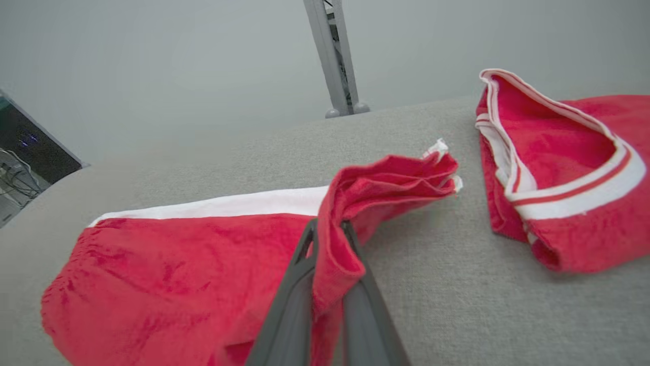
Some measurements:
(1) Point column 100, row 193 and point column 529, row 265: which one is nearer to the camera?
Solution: Point column 529, row 265.
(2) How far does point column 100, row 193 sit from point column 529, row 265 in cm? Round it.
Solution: 48 centimetres.
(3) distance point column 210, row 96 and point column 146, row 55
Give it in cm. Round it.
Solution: 16 centimetres.
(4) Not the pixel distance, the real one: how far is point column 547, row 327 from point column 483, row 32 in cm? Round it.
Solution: 50 centimetres.
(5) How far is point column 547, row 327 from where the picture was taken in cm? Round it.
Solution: 12 centimetres.
